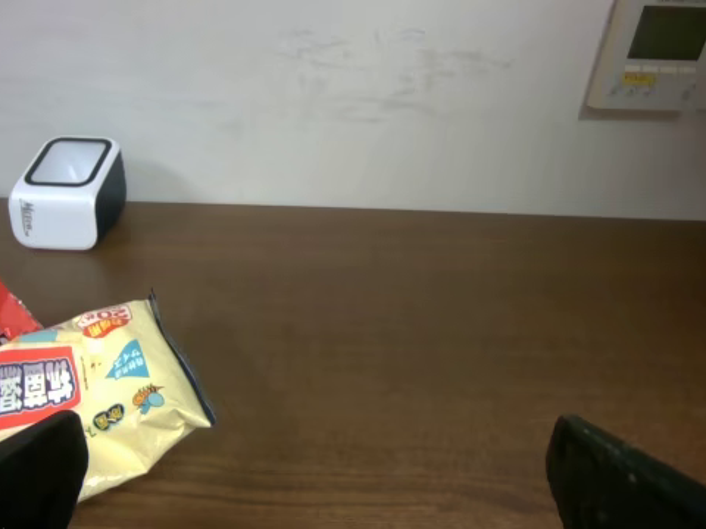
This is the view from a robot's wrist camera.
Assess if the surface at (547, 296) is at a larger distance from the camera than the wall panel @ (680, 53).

No.

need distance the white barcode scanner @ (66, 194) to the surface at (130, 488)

32.6 cm.

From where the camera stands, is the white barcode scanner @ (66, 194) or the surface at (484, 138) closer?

The white barcode scanner @ (66, 194).

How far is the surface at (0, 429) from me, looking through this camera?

23.0 cm.

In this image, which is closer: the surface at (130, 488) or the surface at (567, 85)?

The surface at (130, 488).

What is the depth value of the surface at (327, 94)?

56.0 cm.

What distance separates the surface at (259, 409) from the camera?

31.7 cm.

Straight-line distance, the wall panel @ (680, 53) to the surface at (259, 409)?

60.9 cm.

